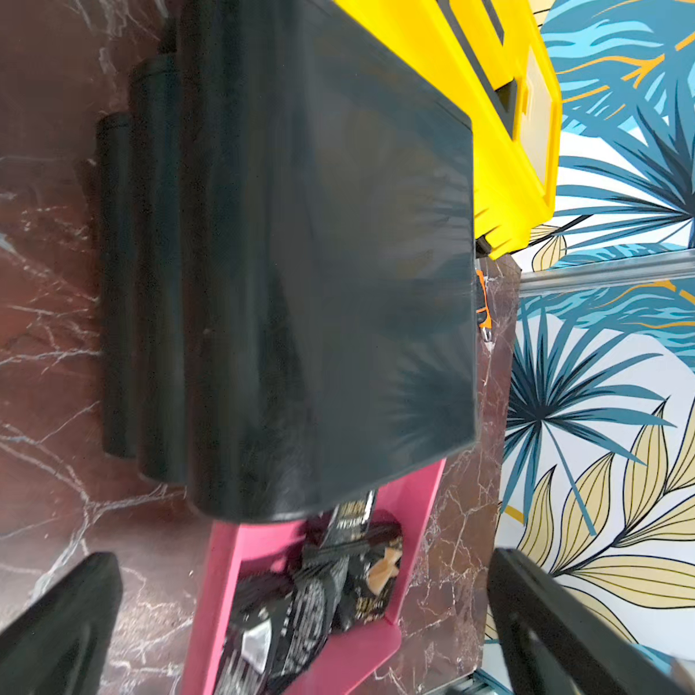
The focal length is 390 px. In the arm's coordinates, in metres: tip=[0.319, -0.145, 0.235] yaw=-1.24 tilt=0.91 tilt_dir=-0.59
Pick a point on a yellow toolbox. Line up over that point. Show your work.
Yellow toolbox: at (472, 44)
Going straight down, the gripper lands at: (58, 437)
Offset right in the image ≈ 0.206 m
Offset up in the image ≈ 0.252 m
Image right, in the arm's axes = (cos(yaw), sin(yaw)) = (cos(-1.24), sin(-1.24)) = (0.325, -0.946)
Image up, in the arm's axes = (-sin(yaw), cos(yaw)) = (0.946, 0.325)
Move = offset right · image right + offset up · image up = 0.206 · (0.325, -0.946) + 0.252 · (0.946, 0.325) = (0.305, -0.113) m
New position = tip + move = (0.319, -0.145) + (0.305, -0.113) = (0.624, -0.258) m
Length of the move = √(0.305² + (-0.113)²) = 0.325 m
Already lined up (within 0.02 m)? 0.325 ≥ 0.02, so no
